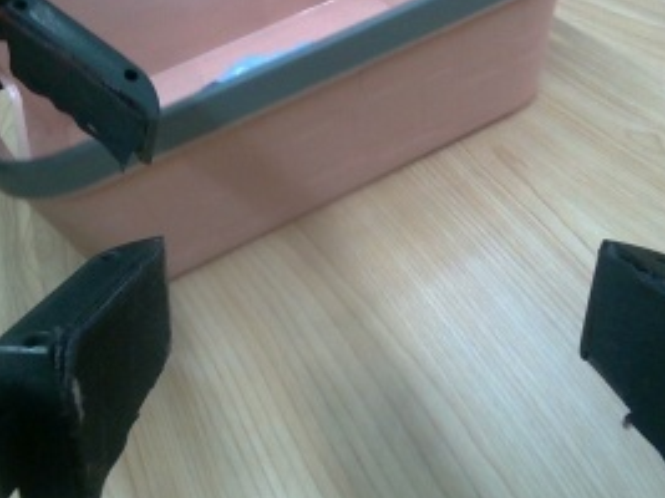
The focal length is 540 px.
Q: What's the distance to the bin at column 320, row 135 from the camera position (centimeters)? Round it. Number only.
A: 23
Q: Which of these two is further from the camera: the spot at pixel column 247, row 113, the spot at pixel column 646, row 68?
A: spot at pixel column 646, row 68
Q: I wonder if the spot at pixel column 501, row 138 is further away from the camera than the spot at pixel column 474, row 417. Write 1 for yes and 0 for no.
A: 1
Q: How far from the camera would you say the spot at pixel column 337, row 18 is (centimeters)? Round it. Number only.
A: 37
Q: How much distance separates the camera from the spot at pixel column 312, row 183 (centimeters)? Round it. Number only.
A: 25
